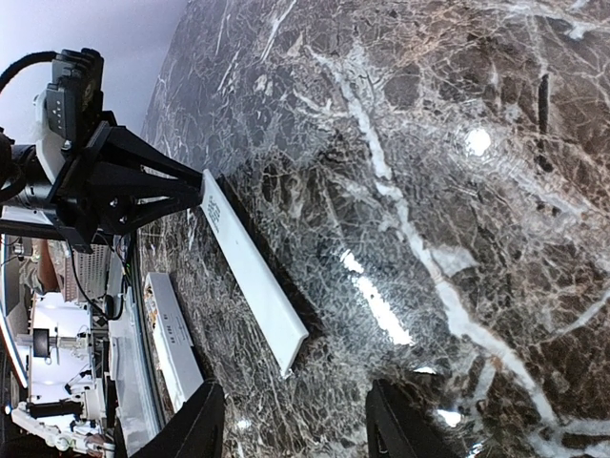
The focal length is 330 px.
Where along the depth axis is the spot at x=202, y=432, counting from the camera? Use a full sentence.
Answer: The estimated depth of the spot at x=202, y=432 from the camera is 2.8 inches.
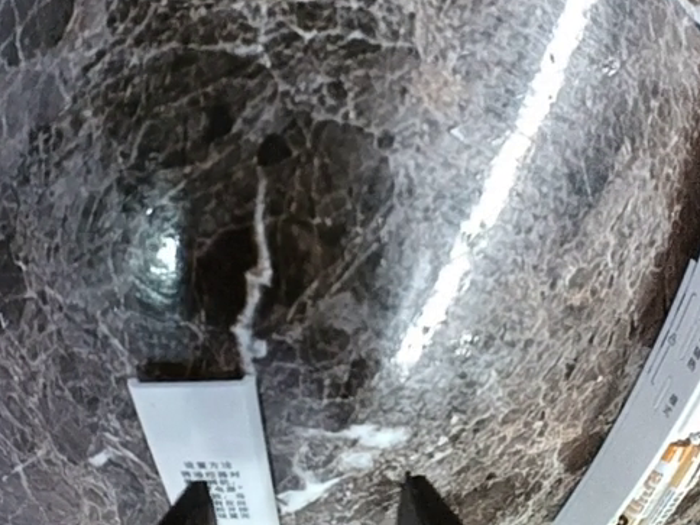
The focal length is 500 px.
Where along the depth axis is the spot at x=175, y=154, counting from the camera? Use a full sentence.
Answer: The estimated depth of the spot at x=175, y=154 from the camera is 3.4 inches.
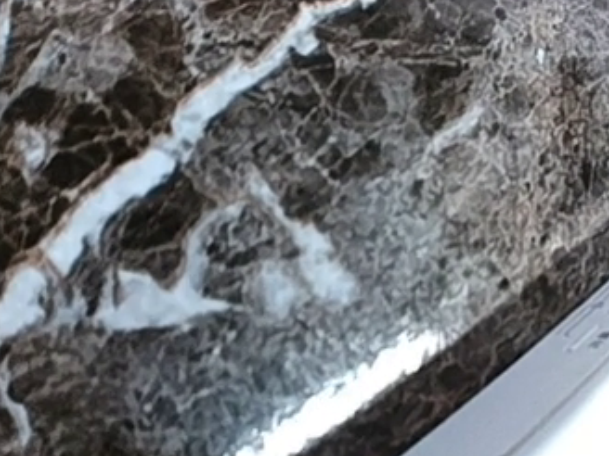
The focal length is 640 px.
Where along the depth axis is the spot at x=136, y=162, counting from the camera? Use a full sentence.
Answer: The estimated depth of the spot at x=136, y=162 from the camera is 3.7 inches.
